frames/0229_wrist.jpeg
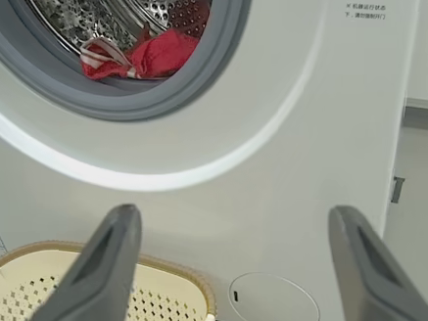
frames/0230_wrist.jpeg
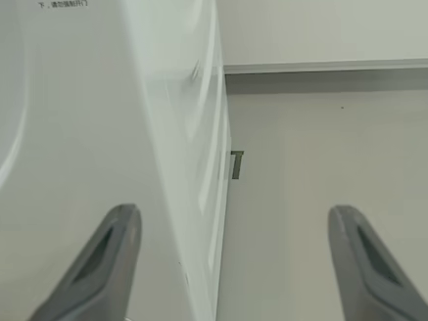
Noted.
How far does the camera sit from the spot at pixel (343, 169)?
32.9 inches.
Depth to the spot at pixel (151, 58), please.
13.0 inches.
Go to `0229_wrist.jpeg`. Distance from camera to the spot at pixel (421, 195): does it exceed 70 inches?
No.
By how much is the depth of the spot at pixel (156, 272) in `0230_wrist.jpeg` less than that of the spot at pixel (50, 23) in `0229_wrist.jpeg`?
7.3 inches.
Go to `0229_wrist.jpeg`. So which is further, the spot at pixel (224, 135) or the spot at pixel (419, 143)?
The spot at pixel (419, 143).
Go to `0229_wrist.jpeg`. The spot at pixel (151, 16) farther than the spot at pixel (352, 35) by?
19.2 inches.
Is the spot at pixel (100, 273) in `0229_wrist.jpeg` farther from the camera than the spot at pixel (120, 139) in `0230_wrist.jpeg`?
No.
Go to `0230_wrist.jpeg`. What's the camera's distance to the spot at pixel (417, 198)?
29.7 inches.
